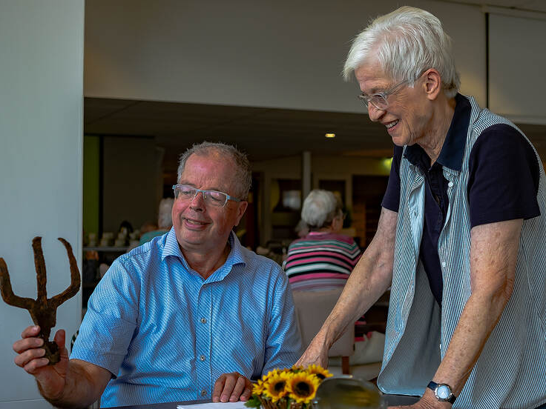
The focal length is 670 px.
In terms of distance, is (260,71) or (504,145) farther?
(260,71)

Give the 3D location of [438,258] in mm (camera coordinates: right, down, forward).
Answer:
(377, 124, 1521)

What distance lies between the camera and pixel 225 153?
2.06 m

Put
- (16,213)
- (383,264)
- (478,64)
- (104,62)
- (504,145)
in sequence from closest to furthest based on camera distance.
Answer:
(504,145) → (383,264) → (16,213) → (104,62) → (478,64)

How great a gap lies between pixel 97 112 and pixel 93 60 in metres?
1.56

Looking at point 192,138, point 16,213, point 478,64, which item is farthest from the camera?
point 192,138

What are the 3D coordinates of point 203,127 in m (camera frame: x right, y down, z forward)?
(-0.82, -0.91, 7.95)

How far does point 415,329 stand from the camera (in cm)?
158

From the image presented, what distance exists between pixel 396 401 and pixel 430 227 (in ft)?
1.30

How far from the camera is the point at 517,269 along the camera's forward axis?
140 centimetres

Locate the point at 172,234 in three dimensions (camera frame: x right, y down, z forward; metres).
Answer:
(-0.30, 0.09, 1.99)

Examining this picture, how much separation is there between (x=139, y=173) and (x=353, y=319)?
331 inches

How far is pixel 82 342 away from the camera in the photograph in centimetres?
176

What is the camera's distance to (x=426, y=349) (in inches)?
62.9

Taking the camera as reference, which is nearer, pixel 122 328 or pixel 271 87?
pixel 122 328

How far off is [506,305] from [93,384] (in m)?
1.02

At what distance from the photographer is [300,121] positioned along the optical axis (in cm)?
721

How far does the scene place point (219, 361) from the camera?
1.91 meters

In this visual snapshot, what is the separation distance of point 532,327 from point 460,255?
0.22 metres

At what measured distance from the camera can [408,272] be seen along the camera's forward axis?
61.4 inches

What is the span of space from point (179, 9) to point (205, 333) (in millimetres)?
4056

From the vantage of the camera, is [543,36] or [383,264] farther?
[543,36]

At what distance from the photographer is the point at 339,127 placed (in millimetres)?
7968
